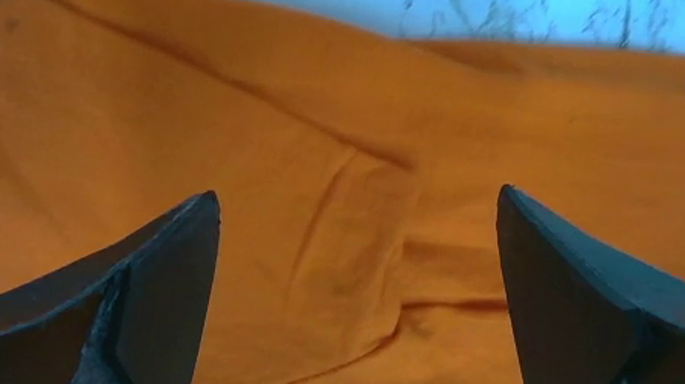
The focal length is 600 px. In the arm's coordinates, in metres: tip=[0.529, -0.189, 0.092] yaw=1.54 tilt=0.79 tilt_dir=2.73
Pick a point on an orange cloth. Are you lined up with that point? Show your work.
Orange cloth: pixel (70, 99)
Going straight down, the gripper lands at: (293, 158)
Gap right in the picture ~ -0.068 m
Gap up in the picture ~ 0.024 m
Picture right, in the arm's axes = (cos(yaw), sin(yaw)) = (cos(1.54), sin(1.54)) = (0.031, 1.000)
Picture up, in the arm's axes = (-sin(yaw), cos(yaw)) = (-1.000, 0.031)
Move = gap right * picture right + gap up * picture up = -0.068 * (0.031, 1.000) + 0.024 * (-1.000, 0.031) = (-0.026, -0.067) m
New position = tip + move = (0.529, -0.189) + (-0.026, -0.067) = (0.503, -0.256) m
Distance to move = sqrt((-0.026)**2 + (-0.067)**2) = 0.072 m
Lined up (within 0.02 m)? 0.072 >= 0.02, so no
